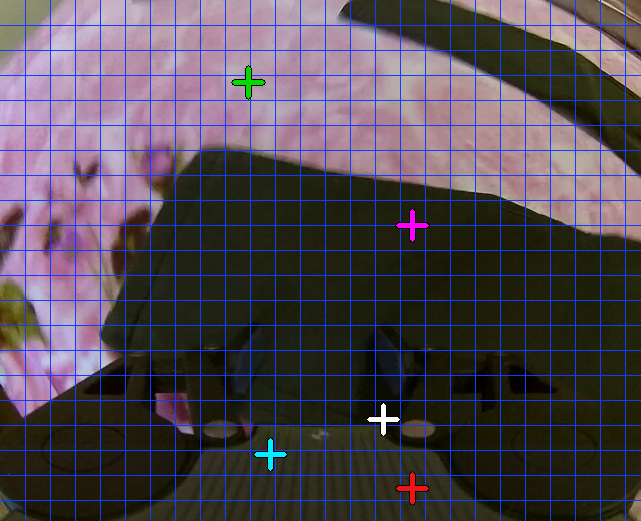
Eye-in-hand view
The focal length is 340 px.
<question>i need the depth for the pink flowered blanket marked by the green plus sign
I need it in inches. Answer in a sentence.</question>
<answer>The pink flowered blanket marked by the green plus sign has a depth from the camera of 9.7 inches.</answer>
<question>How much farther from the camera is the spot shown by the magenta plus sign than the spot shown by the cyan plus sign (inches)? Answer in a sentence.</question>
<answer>Measured from the camera, the spot shown by the magenta plus sign sits behind the spot shown by the cyan plus sign by 5.2 inches.</answer>
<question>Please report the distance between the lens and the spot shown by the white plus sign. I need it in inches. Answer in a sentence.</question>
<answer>By my estimate, the spot shown by the white plus sign is 5.9 inches from the camera.</answer>
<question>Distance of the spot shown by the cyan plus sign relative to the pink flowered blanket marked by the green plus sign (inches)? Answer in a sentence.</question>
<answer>Taking depth into account, the pink flowered blanket marked by the green plus sign and the spot shown by the cyan plus sign are 10.6 inches apart.</answer>
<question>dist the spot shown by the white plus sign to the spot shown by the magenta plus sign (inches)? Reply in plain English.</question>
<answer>Straight-line distance, the spot shown by the white plus sign to the spot shown by the magenta plus sign: 4.2 inches.</answer>
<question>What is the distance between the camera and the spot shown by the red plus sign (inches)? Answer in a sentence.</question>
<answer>The image puts the spot shown by the red plus sign at a depth of 1.8 inches.</answer>
